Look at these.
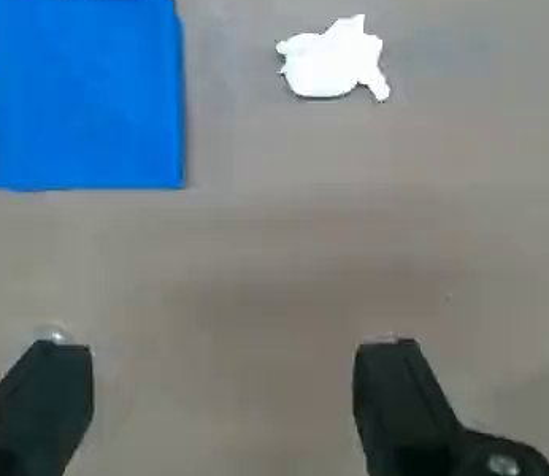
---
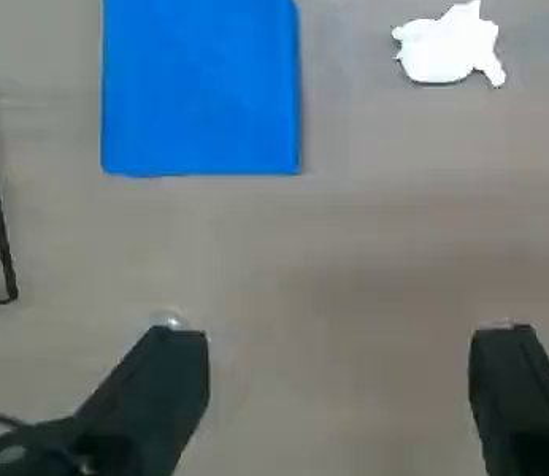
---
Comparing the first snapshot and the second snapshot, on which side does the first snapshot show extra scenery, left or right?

Right

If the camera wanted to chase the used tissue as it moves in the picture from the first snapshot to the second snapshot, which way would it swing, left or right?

Right

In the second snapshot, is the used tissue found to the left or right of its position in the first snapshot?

Right

